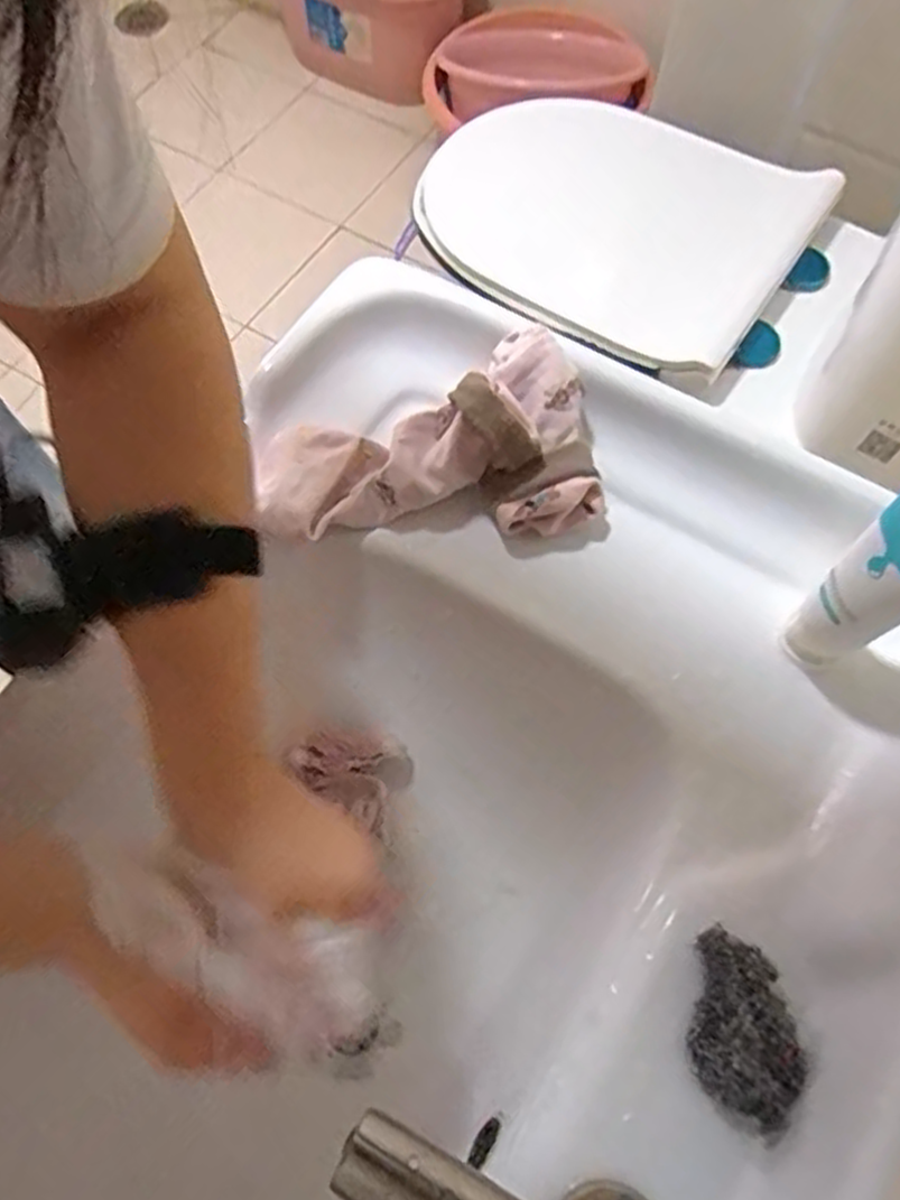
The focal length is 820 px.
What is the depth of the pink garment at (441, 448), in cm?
48.5
